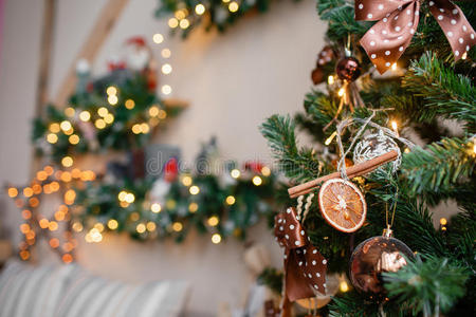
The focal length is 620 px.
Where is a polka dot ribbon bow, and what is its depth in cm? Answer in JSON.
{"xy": [299, 258], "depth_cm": 72.1}
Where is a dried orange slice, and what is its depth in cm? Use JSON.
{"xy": [343, 205], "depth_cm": 65.3}
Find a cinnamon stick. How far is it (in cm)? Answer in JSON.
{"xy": [349, 172], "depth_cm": 67.3}
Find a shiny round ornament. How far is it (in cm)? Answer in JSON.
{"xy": [377, 262], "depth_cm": 62.2}
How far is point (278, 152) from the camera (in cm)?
75.5
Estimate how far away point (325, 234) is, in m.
0.771
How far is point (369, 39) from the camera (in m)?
0.686
